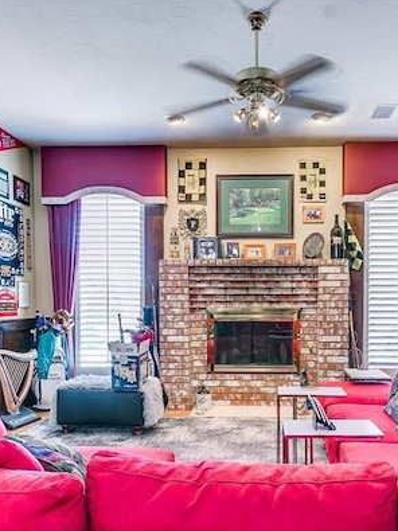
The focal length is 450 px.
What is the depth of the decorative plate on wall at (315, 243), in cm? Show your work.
Opposite edges: (313, 232), (313, 259)
Real size ≈ 30.7 cm
Size in pixels = 259 - 232 = 27 px
Depth = focal length · real size / size in pixels = 450 · 30.7 / 27 = 511.7 cm
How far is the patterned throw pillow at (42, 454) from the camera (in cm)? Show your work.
Opposite edges: (5, 438), (85, 459)
Real size ≈ 29.5 cm
Size in pixels = √((85 - 5)² + (459 - 438)²) = 83 px
Depth = focal length · real size / size in pixels = 450 · 29.5 / 83 = 159.9 cm
